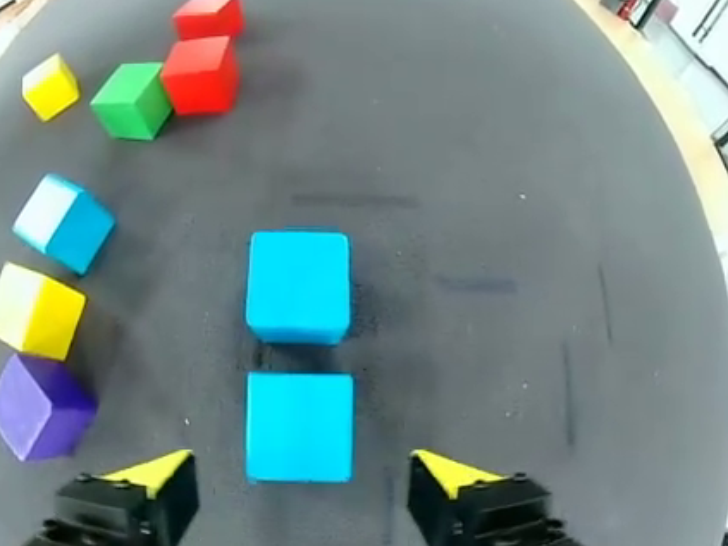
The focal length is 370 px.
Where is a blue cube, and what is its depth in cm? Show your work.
Position in the image: (298, 412)
Edge pixels: (246, 427), (353, 427)
Apparent span = 353 − 246 = 107 px
Physical span ≈ 3.0 cm
Depth = focal length × physical span ÷ apparent span = 370 × 3.0 ÷ 107 = 10.4 cm
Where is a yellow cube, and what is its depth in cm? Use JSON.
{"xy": [35, 312], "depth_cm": 10.7}
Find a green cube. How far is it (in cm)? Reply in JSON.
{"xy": [129, 105], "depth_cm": 12.9}
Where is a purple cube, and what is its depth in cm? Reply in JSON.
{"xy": [38, 407], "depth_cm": 9.7}
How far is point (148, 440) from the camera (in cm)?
12.5
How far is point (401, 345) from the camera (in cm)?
13.2
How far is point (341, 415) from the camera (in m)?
0.10
